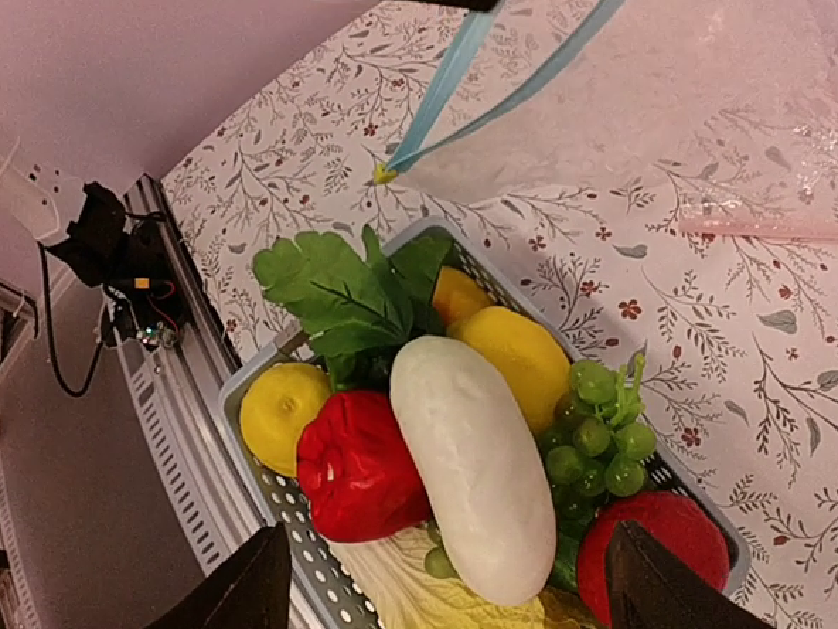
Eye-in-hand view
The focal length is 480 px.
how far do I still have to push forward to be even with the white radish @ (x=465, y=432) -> Around 0.085 m to go.
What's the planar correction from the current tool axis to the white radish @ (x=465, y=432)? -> Shift 0.009 m to the right and 0.038 m down.
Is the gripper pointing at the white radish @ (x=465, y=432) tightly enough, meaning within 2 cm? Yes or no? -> No
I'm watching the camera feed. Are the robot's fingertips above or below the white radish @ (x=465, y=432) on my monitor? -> The robot's fingertips appear below the white radish @ (x=465, y=432) in the picture.
